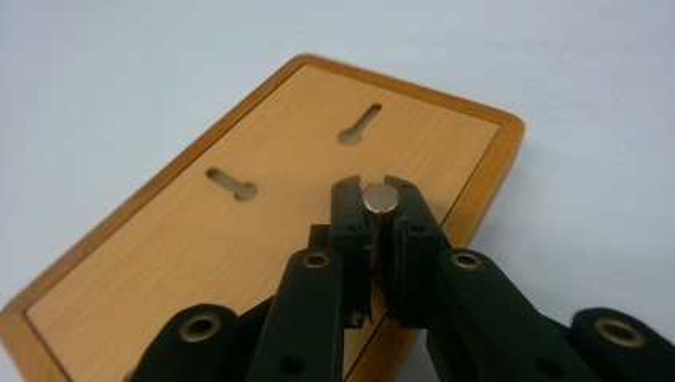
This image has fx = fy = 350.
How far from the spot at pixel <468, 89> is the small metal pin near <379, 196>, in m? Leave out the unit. 0.126
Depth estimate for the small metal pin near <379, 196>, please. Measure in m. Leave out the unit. 0.093
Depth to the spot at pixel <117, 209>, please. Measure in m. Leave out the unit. 0.161
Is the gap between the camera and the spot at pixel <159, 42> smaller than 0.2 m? No
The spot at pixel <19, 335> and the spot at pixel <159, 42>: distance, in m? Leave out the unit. 0.220
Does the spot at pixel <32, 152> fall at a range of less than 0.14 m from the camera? No
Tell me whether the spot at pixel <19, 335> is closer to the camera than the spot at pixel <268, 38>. Yes
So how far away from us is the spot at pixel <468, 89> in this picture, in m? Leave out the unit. 0.187
